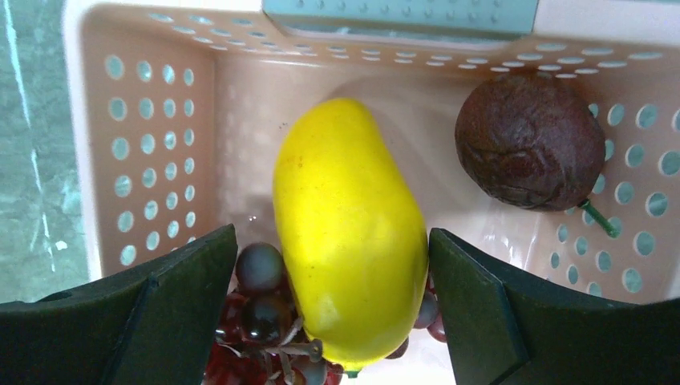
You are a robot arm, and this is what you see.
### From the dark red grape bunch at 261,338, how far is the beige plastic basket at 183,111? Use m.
0.112

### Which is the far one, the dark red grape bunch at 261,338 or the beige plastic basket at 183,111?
beige plastic basket

